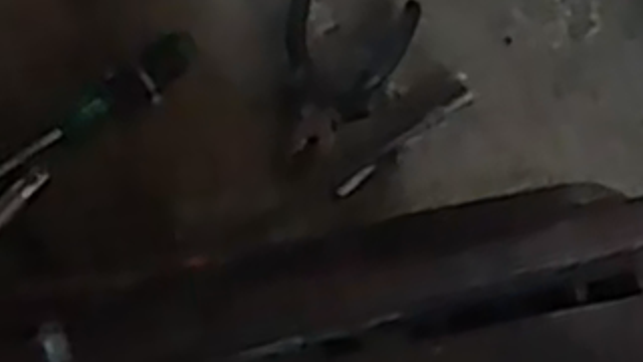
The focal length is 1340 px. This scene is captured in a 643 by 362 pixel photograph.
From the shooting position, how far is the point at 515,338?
0.534 meters

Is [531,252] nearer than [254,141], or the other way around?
[531,252]

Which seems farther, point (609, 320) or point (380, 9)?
point (380, 9)

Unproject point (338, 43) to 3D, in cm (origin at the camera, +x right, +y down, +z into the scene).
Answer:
(1.2, -9.8, 95.4)

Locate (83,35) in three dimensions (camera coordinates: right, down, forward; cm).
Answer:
(-17.1, -10.5, 97.3)

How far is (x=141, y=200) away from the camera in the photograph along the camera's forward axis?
2.954 ft

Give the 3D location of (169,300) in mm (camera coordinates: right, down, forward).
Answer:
(-61, 48, 544)

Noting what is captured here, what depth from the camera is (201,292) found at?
54.5 centimetres

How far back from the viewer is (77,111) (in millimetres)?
929

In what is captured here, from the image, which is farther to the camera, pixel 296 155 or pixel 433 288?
pixel 296 155

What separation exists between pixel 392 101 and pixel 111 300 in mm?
406

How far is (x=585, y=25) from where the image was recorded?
972mm

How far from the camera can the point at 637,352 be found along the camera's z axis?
532 millimetres

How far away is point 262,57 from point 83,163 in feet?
0.477

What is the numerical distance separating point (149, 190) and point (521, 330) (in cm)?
41.8

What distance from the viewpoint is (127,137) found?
0.920 meters

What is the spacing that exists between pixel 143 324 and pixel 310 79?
0.430 m

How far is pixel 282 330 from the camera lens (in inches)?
21.14

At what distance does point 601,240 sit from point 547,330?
0.050m

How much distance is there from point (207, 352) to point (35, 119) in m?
0.441

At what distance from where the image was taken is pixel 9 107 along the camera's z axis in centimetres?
94.1
